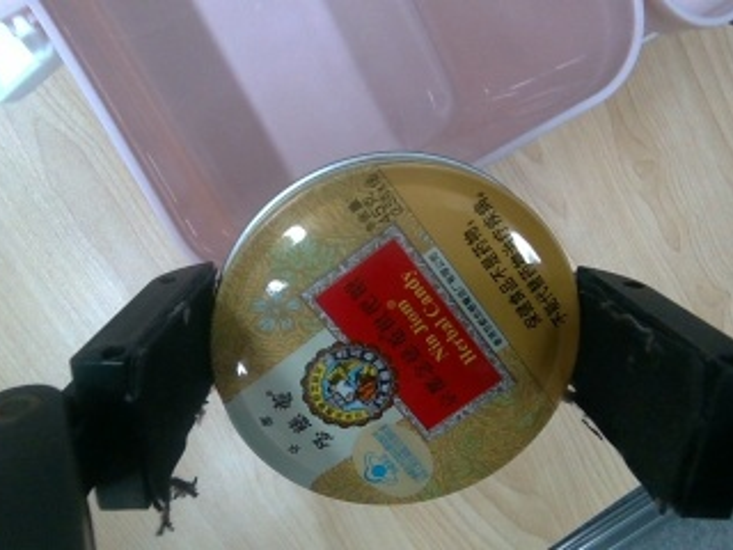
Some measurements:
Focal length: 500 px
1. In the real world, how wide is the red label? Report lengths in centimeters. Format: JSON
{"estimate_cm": 1.4}
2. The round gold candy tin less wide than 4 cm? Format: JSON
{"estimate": false}
